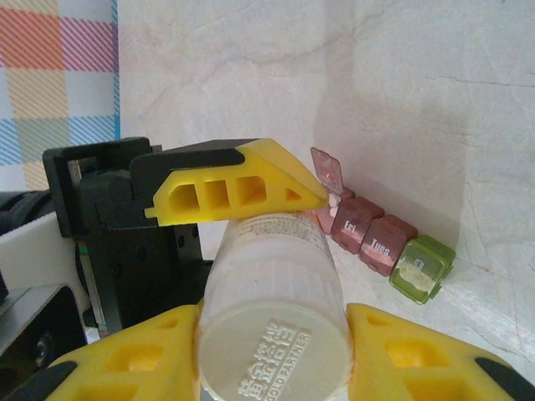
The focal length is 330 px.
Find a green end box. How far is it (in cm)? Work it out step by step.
Location: (424, 265)
Opposite edges: (406, 295), (438, 241)
Size in the image = sqrt((438 - 406)**2 + (295 - 241)**2) = 63 px
Real size ~ 4.3 cm
Depth = focal length * real size / size in the image = 330 * 4.3 / 63 = 22.5 cm
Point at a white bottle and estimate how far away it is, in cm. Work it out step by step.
Location: (273, 337)
Opposite edges: (204, 307), (343, 307)
Size in the image = 343 - 204 = 139 px
Real size ~ 3.6 cm
Depth = focal length * real size / size in the image = 330 * 3.6 / 139 = 8.5 cm
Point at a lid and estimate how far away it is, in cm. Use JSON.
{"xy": [328, 167], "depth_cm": 24.5}
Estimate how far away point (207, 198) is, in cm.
11.7
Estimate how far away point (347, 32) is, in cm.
24.9
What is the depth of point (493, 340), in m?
0.22
